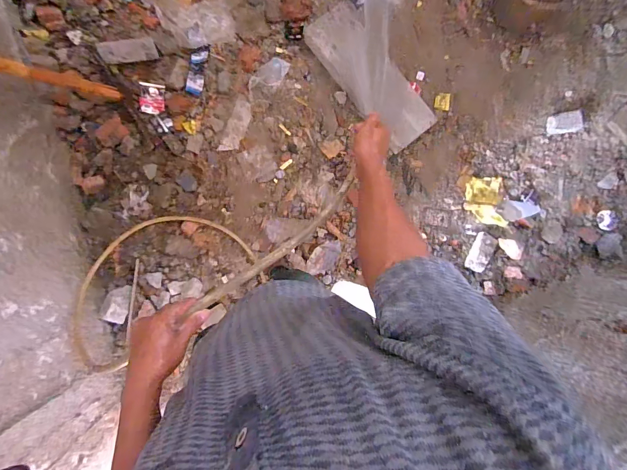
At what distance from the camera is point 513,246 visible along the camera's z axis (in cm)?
137.8

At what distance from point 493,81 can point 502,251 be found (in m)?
0.70

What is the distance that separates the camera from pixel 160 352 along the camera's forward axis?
1.436 ft

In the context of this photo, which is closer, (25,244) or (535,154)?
(25,244)

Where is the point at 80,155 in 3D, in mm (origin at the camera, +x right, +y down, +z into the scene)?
(-890, -302, 1313)

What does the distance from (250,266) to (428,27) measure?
1.21m

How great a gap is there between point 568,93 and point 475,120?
16.66 inches

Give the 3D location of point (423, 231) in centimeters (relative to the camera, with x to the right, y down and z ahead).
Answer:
(44.0, -1.5, 137.8)

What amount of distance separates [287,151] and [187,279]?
62.4cm

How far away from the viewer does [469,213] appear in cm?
139.8

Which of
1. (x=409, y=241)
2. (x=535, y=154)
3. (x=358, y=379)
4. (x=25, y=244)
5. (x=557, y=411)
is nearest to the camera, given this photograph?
(x=557, y=411)

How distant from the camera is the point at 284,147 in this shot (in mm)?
1368

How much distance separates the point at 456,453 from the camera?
0.625 feet

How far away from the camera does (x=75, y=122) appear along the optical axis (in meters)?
1.30

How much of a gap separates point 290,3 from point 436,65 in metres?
0.64

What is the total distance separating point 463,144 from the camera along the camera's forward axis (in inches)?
55.99

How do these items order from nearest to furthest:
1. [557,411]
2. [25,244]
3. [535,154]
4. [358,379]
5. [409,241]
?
[557,411], [358,379], [409,241], [25,244], [535,154]

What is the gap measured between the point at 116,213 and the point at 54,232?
0.22m

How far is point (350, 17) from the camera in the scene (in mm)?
1335

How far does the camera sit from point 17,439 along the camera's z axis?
0.76 metres

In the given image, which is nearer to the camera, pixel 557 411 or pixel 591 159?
pixel 557 411

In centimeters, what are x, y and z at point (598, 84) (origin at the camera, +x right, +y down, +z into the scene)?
(121.2, -64.2, 146.6)

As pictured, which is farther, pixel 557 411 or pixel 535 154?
pixel 535 154
